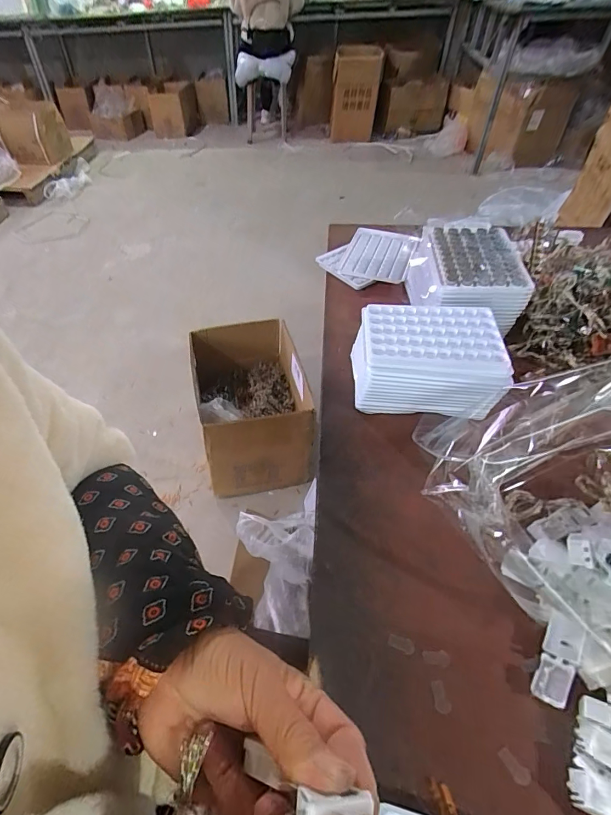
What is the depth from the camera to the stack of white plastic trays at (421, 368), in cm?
42.0
